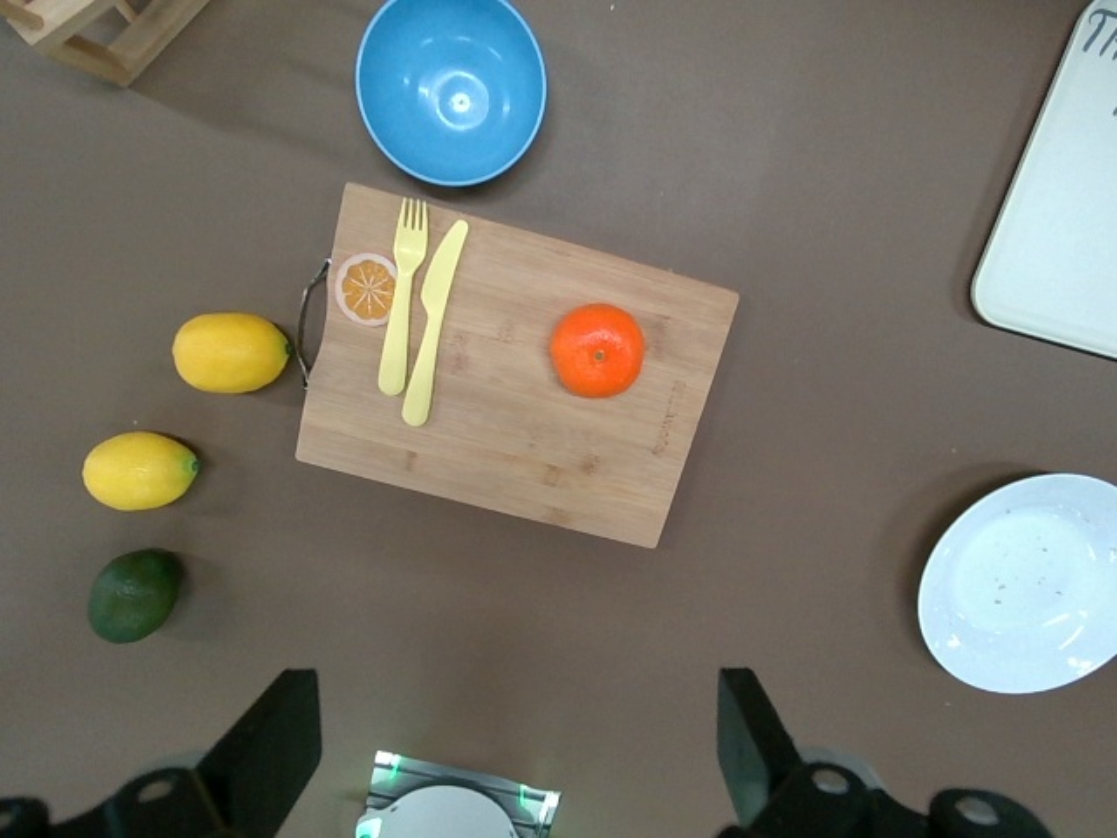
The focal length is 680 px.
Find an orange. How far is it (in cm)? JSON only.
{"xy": [599, 339], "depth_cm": 50.7}
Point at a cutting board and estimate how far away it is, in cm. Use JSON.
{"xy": [513, 446], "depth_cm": 58.9}
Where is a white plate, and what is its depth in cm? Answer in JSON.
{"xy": [1018, 589], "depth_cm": 64.5}
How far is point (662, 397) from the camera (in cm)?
58.1
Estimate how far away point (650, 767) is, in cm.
68.8
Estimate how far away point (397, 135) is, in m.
0.505
